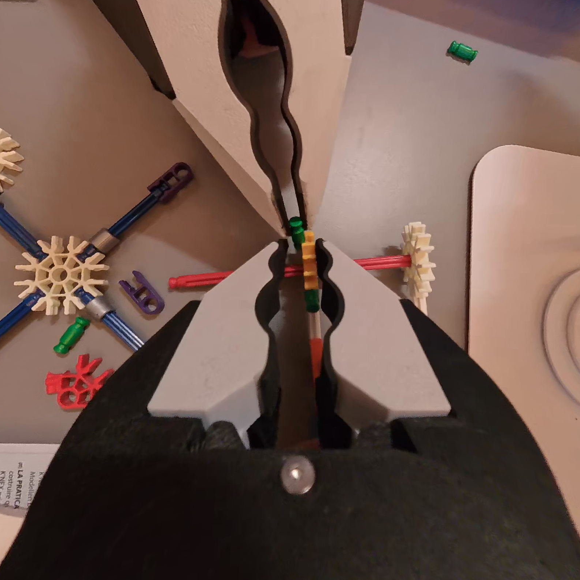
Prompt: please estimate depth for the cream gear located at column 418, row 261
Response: I'd say 13.9 centimetres.

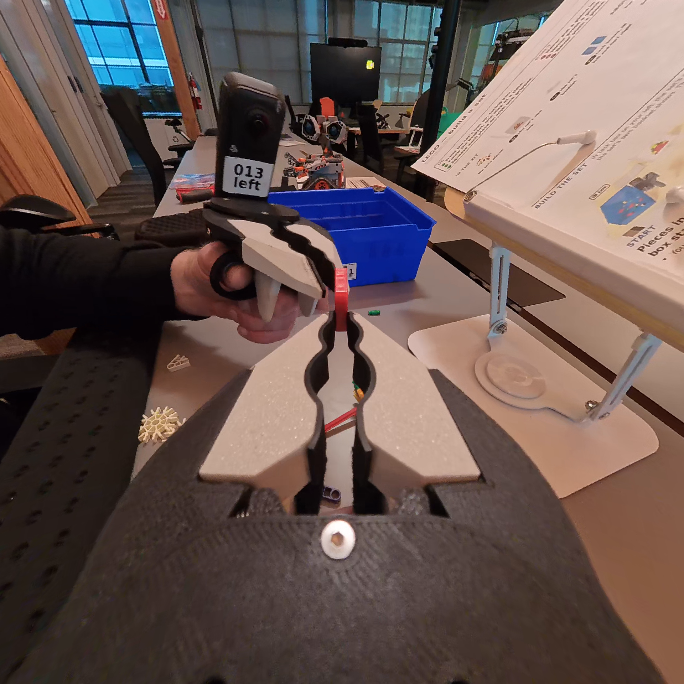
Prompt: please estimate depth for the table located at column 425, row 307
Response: I'd say 44.4 centimetres.

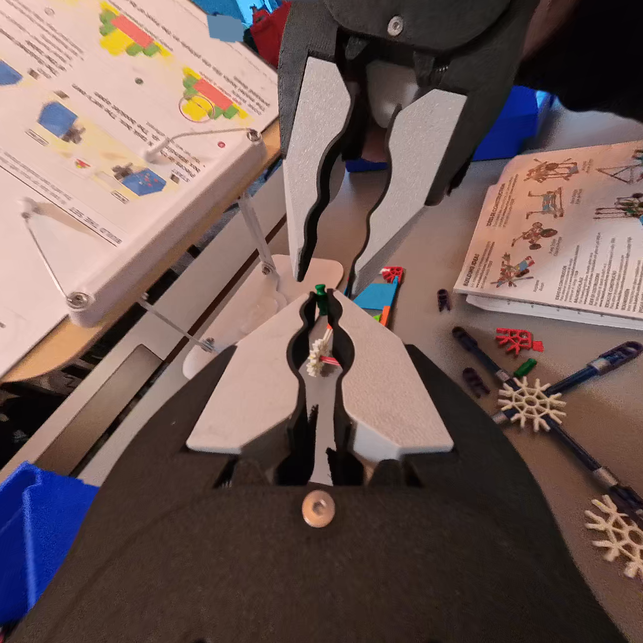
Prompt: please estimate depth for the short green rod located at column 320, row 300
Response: I'd say 13.7 centimetres.

